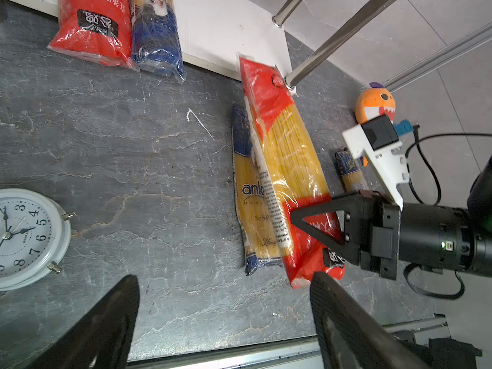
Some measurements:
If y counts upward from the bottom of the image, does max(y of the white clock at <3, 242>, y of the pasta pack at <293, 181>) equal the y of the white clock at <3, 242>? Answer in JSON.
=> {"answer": "no"}
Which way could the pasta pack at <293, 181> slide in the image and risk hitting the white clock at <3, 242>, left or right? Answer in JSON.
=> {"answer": "left"}
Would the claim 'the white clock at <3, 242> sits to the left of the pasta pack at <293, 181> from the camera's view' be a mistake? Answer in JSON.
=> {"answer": "no"}
